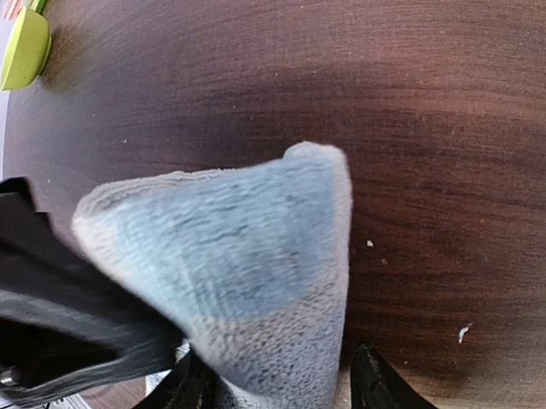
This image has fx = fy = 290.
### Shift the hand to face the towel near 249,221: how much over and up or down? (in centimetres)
Left 0.9cm / up 5.0cm

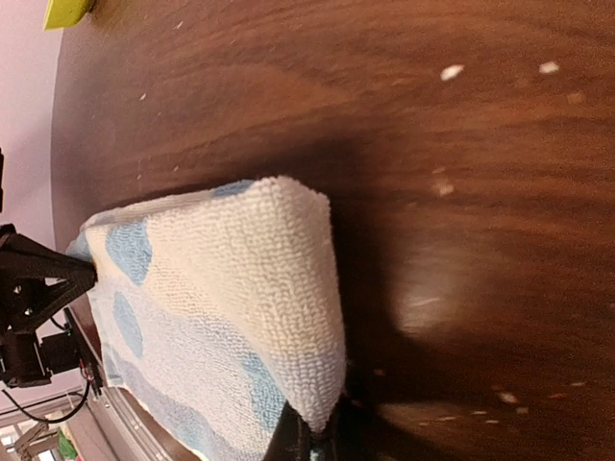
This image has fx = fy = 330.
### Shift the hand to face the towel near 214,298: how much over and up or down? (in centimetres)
Left 3.2cm / up 2.9cm

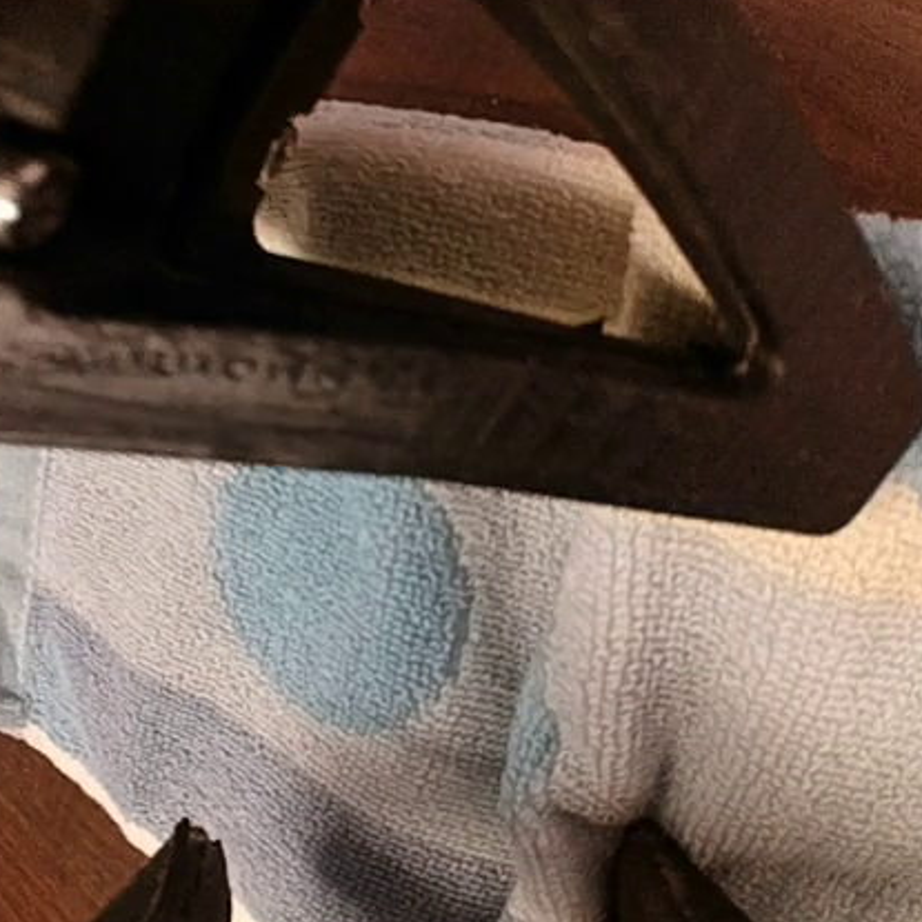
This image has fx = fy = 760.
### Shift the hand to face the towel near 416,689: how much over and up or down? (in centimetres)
Left 0.0cm / up 2.1cm

